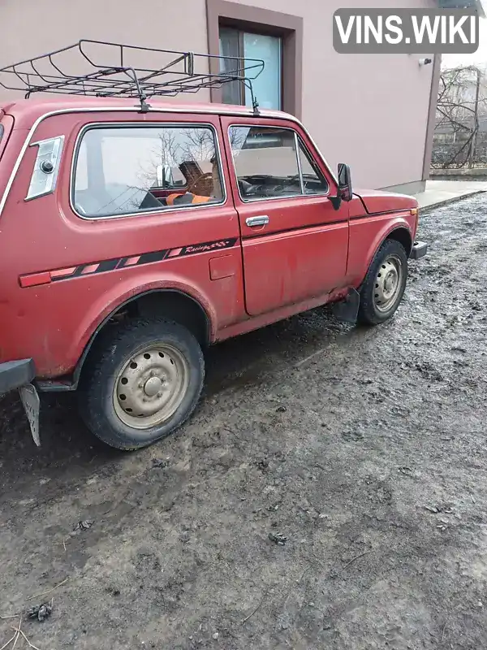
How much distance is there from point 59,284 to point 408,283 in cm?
468

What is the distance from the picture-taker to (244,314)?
11.4ft

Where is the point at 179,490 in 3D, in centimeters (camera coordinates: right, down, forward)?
(-35, 90, 270)

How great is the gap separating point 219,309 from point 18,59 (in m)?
3.93

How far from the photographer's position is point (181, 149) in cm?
308

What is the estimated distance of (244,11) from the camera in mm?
7211

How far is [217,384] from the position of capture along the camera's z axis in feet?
12.6

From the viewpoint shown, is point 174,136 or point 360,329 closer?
point 174,136

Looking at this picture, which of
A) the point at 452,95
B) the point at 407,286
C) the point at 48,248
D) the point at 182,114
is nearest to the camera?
the point at 48,248

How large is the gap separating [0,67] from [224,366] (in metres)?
3.87

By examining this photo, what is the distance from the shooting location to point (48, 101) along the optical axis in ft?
8.26

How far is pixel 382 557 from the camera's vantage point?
2.22 meters

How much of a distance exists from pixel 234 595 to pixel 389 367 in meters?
2.42

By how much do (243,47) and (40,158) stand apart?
6459 millimetres

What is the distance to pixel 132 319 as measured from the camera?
295 cm

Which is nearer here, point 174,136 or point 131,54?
point 174,136

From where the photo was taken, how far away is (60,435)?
321cm

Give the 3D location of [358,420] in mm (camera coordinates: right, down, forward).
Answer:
(762, 633, 3277)

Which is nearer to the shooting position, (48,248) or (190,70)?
(48,248)

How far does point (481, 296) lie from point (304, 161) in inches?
115

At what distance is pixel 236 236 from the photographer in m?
3.23

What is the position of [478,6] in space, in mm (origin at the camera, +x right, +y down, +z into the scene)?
(5439, -7356, 11438)

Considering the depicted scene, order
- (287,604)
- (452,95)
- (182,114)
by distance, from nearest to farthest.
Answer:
1. (287,604)
2. (182,114)
3. (452,95)
